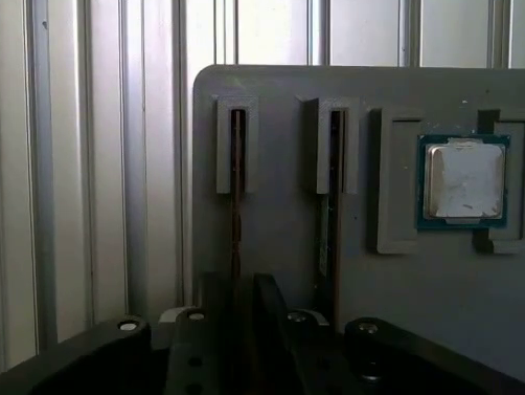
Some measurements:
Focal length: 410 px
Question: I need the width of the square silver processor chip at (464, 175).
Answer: 3.1 centimetres

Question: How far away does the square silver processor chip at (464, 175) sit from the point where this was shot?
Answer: 15.9 centimetres

